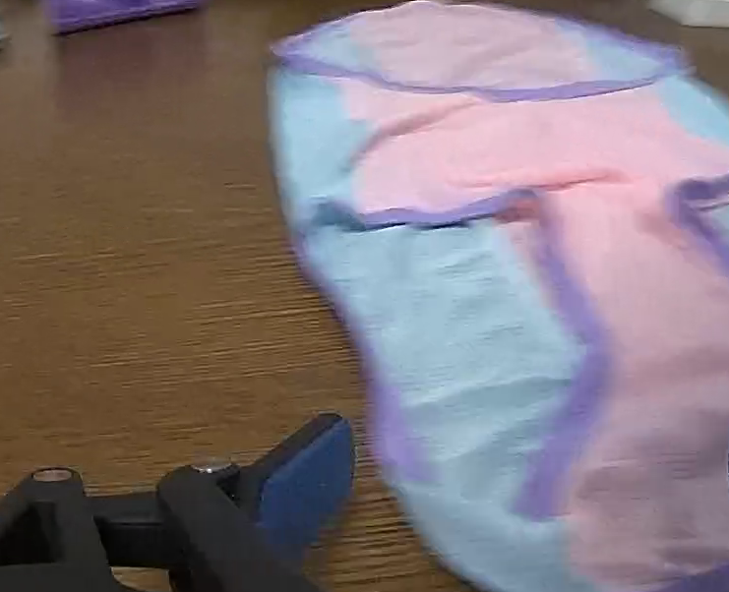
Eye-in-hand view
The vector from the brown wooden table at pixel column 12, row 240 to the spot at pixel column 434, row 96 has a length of 222 mm.
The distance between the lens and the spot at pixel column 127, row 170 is 316 mm.
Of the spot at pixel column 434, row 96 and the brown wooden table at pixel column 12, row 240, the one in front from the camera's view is the brown wooden table at pixel column 12, row 240.
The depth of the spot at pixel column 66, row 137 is 341 mm.
